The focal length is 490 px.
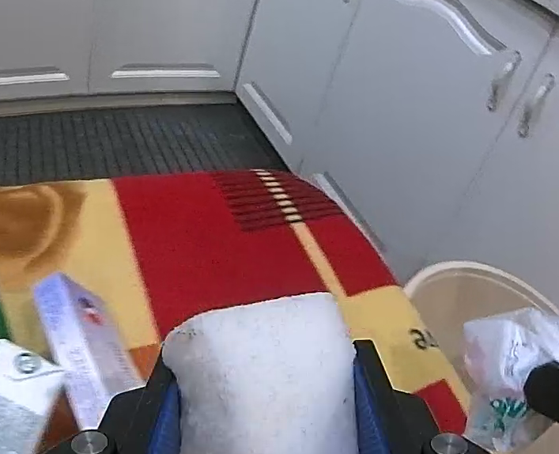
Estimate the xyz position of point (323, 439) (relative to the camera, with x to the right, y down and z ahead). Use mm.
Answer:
(9, 43, 93)

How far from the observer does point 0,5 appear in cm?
100.7

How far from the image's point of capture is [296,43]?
1188 millimetres

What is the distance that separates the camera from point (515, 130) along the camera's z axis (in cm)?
67.8

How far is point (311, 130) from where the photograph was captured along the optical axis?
3.873 ft

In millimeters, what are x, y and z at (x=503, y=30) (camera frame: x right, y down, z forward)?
(352, -310, 665)

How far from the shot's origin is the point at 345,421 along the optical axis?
9.9 cm

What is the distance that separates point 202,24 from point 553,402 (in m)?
1.39

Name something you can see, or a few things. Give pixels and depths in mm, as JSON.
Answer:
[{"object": "dark ribbed floor mat", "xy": [22, 149], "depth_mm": 1146}, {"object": "white foam block", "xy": [271, 433], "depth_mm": 87}, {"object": "round white trash bin", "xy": [465, 287], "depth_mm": 537}]

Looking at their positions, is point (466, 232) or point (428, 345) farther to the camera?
point (466, 232)

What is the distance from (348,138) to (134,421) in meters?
1.02

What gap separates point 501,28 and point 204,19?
0.91 metres

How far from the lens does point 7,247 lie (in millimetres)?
289

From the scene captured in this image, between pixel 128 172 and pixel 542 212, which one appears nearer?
pixel 542 212

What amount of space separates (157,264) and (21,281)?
9.2 centimetres

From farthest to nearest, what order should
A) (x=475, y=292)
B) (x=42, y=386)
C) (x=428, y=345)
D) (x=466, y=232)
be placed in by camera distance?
(x=466, y=232) > (x=475, y=292) > (x=428, y=345) > (x=42, y=386)

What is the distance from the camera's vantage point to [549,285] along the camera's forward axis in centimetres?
65.2

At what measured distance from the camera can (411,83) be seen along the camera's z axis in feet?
2.83
